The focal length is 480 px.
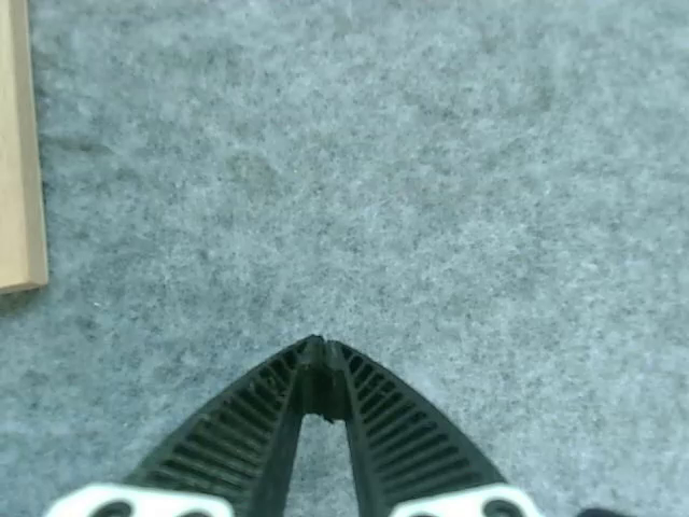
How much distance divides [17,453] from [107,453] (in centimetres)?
2.5

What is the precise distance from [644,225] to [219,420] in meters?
0.124

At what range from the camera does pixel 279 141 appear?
5.62 inches

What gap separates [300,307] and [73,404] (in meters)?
0.066

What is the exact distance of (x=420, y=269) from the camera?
0.138 m

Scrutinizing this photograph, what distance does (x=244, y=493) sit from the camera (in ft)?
0.262

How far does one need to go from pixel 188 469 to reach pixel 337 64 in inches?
4.56

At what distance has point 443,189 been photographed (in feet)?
0.464

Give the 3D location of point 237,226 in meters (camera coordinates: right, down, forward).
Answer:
(-0.035, -0.009, 0.139)

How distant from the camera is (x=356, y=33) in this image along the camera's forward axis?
5.84 inches

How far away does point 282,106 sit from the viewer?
0.144m

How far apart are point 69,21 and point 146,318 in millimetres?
96

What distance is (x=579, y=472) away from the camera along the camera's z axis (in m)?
0.129

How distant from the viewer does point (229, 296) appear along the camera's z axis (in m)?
0.136

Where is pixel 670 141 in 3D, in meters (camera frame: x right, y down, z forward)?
(0.092, -0.034, 0.143)

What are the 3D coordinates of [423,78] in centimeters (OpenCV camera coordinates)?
(2.0, -5.4, 14.6)

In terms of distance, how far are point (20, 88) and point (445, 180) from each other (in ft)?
0.413

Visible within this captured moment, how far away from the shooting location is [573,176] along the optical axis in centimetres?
14.1
